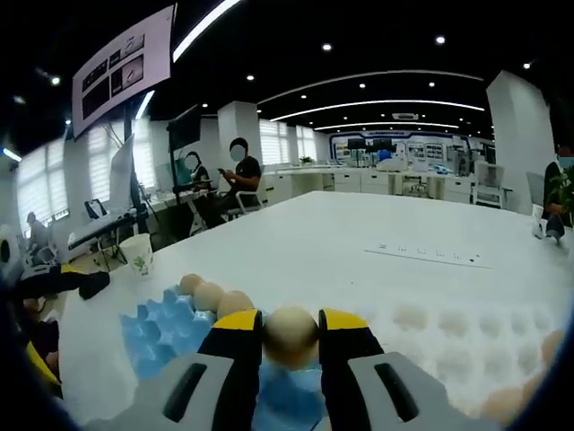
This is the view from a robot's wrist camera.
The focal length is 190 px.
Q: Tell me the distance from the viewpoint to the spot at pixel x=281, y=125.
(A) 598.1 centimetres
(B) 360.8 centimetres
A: (A) 598.1 centimetres
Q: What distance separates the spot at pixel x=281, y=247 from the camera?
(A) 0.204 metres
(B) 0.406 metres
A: (B) 0.406 metres
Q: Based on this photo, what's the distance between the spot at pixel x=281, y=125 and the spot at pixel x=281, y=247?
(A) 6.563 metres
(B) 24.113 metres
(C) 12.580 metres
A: (A) 6.563 metres
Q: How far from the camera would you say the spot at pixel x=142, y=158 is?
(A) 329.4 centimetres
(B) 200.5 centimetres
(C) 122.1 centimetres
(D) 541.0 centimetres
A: (A) 329.4 centimetres
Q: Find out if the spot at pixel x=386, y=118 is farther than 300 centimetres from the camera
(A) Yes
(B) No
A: (A) Yes
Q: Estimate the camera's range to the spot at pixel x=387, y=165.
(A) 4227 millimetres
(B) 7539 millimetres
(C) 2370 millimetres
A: (C) 2370 millimetres
